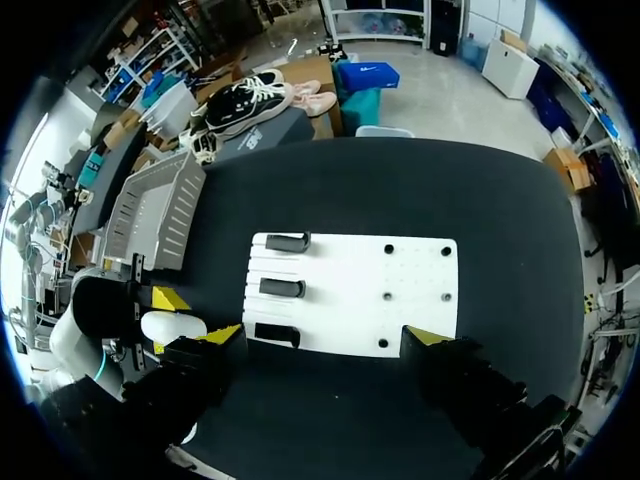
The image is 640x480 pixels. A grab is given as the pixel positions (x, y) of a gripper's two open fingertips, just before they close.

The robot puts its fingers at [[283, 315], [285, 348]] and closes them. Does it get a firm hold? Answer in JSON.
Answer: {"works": true}

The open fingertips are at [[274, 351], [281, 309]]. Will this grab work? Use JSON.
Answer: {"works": true}

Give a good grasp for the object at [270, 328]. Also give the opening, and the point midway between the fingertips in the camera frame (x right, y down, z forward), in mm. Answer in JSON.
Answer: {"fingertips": [[281, 347], [283, 317]], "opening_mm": 42, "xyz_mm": [-56, 108, 260]}

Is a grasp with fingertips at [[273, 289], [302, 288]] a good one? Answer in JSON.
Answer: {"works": false, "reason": "too_narrow"}

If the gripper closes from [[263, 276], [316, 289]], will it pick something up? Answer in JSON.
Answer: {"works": true}

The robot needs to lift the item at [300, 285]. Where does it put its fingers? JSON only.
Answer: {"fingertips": [[286, 304], [289, 273]]}

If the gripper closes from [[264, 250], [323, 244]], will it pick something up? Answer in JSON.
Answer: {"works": true}

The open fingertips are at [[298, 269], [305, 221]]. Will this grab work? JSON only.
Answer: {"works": true}

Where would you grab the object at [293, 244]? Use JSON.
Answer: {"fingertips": [[291, 260], [294, 231]]}

